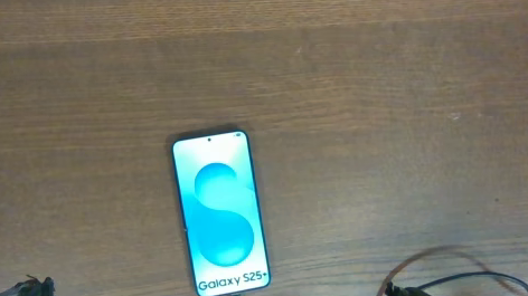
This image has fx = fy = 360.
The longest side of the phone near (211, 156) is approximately 16 centimeters.
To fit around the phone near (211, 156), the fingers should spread 7 centimeters.
